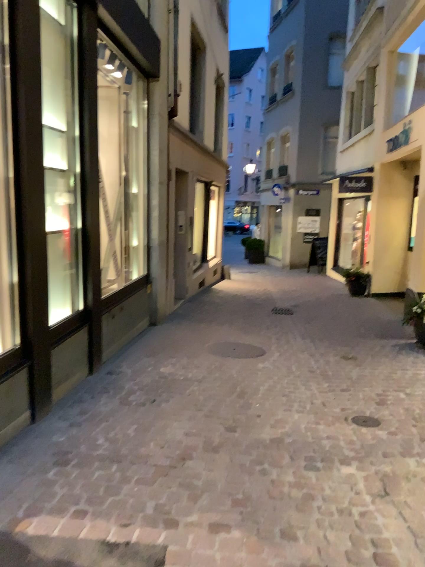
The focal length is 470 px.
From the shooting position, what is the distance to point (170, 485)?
241 centimetres

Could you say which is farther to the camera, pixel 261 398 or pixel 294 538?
pixel 261 398

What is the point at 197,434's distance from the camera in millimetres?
3029

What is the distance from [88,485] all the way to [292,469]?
111 centimetres

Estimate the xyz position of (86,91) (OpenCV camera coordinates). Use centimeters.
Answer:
(-103, -153, 385)

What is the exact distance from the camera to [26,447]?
2730 mm

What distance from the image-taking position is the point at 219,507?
223 centimetres

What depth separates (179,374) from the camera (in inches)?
166

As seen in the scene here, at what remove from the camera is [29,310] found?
3006mm

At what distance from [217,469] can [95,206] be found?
2.48 m

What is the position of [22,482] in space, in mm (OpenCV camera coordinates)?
(-955, 1036, 2369)

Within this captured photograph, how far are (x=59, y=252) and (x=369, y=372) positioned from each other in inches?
115

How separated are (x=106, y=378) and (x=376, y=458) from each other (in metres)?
2.26

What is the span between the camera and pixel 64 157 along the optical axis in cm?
340

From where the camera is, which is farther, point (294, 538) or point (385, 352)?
point (385, 352)

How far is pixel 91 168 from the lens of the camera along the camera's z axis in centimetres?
394

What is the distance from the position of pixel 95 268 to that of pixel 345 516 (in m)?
2.73

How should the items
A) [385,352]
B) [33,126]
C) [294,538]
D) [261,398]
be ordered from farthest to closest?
[385,352] → [261,398] → [33,126] → [294,538]

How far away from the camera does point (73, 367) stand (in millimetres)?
3881

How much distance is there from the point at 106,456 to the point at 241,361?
2.21 metres

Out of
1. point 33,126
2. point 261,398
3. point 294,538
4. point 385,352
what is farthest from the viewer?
point 385,352

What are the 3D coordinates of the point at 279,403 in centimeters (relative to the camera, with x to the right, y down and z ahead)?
(52, 98, 366)
